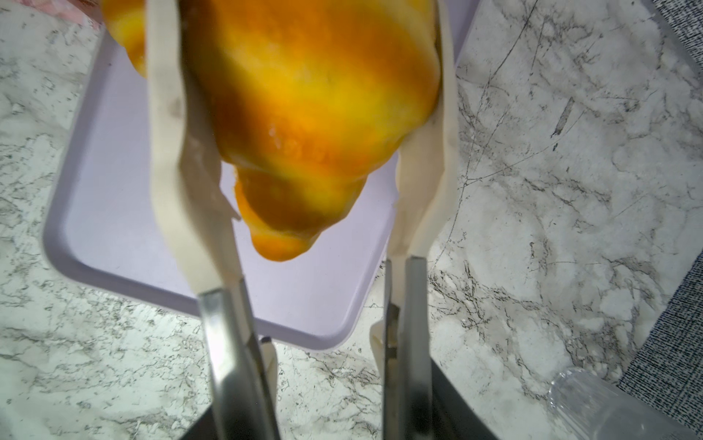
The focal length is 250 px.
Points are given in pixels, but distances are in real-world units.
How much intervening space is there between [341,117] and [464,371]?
33.2cm

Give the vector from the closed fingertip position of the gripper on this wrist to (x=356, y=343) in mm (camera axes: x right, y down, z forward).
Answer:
(17, 79, 165)

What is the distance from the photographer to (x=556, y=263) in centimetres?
29.1

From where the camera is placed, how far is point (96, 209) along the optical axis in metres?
0.203

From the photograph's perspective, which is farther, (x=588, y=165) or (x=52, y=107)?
(x=588, y=165)

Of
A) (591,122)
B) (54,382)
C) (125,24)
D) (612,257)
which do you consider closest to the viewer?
(125,24)

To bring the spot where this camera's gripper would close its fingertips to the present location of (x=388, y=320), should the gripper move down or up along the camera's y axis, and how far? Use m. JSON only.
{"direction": "up", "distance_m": 0.022}

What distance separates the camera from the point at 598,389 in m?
0.283

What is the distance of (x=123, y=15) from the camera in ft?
0.506

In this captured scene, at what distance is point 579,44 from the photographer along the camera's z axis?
0.264 meters

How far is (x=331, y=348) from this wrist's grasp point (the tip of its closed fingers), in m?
0.163

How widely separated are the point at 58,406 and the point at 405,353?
1.095ft

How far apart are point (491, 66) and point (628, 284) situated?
31.7 centimetres

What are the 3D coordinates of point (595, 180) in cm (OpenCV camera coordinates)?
(29.8, -3.3, 28.7)

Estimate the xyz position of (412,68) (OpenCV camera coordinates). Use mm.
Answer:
(18, -34, 62)

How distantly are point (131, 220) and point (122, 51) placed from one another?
0.412 ft

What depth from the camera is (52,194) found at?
0.198m

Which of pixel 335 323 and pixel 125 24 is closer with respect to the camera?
pixel 125 24

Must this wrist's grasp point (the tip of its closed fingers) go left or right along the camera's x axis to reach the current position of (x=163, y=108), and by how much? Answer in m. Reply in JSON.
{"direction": "left", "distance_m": 0.032}

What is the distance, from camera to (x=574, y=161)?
0.279 meters

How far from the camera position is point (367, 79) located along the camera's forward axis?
0.192 ft

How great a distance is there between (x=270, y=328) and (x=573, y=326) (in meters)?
0.367

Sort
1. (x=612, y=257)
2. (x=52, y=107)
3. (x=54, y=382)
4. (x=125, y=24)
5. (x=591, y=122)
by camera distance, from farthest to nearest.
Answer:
(x=612, y=257) > (x=591, y=122) > (x=54, y=382) > (x=52, y=107) > (x=125, y=24)

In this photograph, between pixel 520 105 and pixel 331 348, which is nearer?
pixel 331 348

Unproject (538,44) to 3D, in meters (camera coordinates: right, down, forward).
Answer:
(0.206, -0.162, 0.256)

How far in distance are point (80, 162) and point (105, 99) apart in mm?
52

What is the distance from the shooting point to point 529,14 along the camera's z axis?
25.1cm
